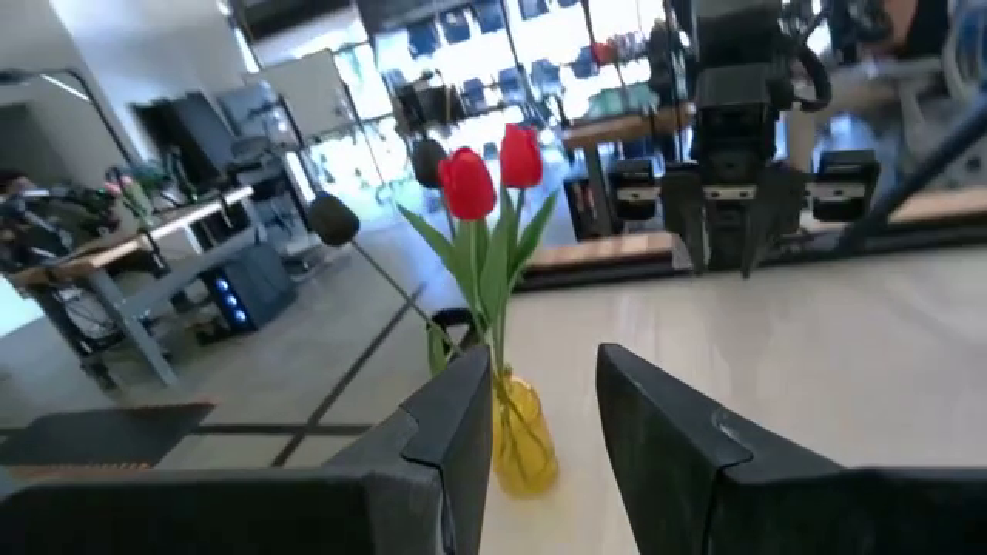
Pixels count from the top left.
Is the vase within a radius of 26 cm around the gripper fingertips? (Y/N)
N

